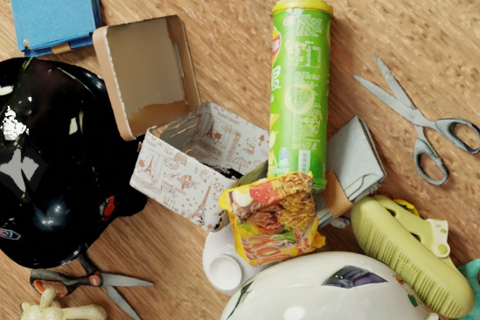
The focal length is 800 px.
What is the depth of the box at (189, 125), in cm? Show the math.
Edges: (93, 42), (226, 217)
True size ≈ 27.1 cm
Apparent size = sqrt((226 - 93)^2 + (217 - 42)^2) = 220 px
Distance = focal length * true size / apparent size = 800 * 27.1 / 220 = 98.5 cm
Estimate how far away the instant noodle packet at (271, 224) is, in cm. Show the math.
Edges: (219, 207), (313, 182)
True size ≈ 11.2 cm
Apparent size = sqrt((313 - 219)^2 + (207 - 182)^2) = 97 px
Distance = focal length * true size / apparent size = 800 * 11.2 / 97 = 92.4 cm
